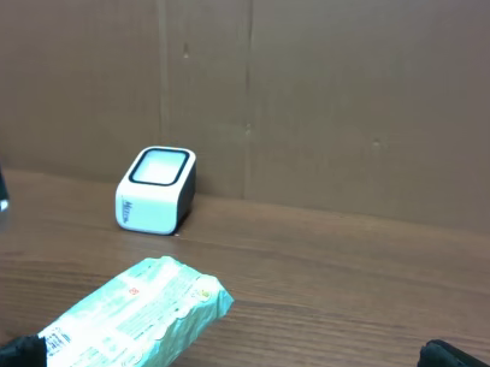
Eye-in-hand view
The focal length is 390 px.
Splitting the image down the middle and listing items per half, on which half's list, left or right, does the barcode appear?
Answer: Left
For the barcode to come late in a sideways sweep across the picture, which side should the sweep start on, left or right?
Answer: Right
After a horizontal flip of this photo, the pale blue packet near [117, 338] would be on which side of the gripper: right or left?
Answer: Right
